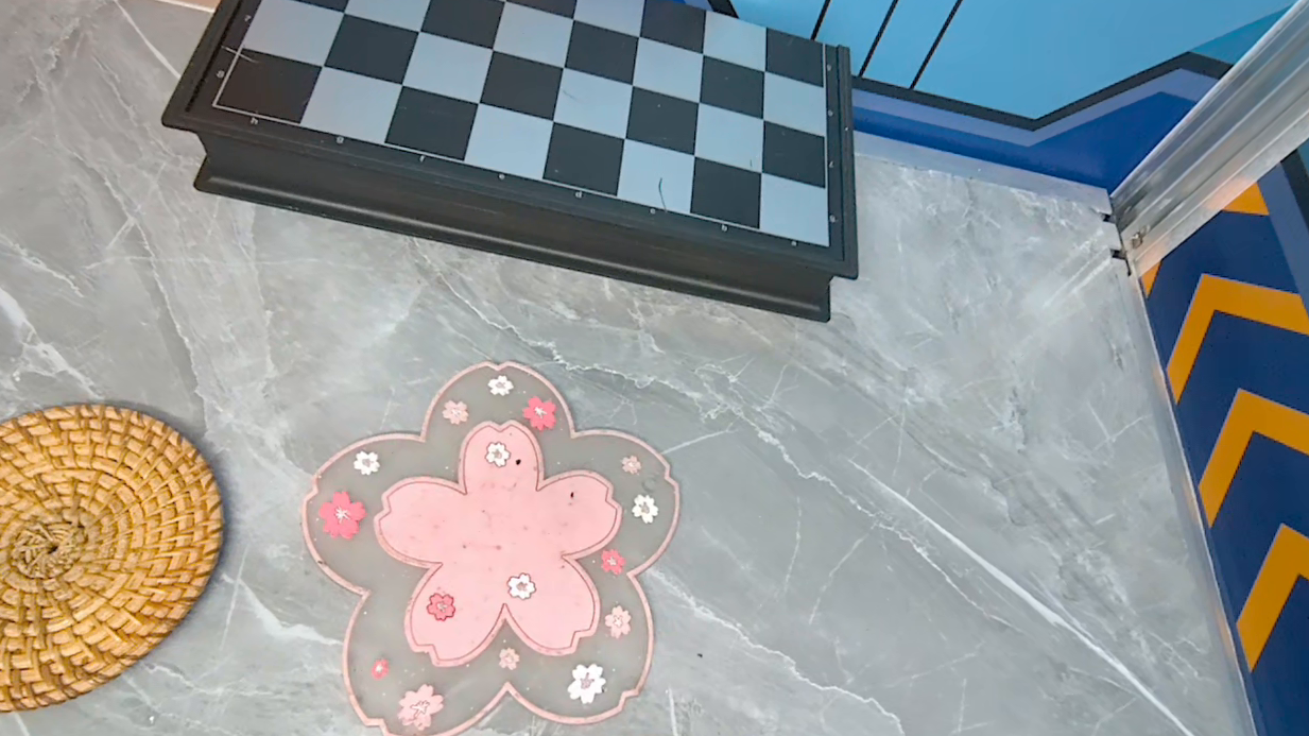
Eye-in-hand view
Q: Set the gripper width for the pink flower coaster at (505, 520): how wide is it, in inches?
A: Around 5.6 in.
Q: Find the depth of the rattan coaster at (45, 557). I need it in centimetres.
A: Around 25.9 cm.
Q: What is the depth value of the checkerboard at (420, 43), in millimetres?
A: Around 351 mm.
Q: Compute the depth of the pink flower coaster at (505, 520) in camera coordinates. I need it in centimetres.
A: Around 30.5 cm.
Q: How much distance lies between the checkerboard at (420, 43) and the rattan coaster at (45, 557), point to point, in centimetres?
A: Around 26.2 cm.
